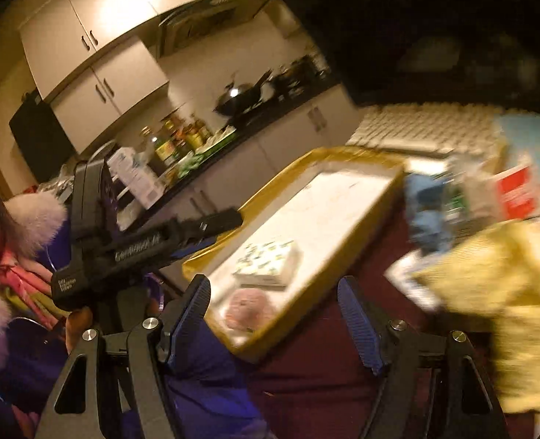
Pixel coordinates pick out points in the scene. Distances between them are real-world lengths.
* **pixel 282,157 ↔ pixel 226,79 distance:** 29 inches
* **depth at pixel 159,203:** 37 inches
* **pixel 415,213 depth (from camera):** 6 inches
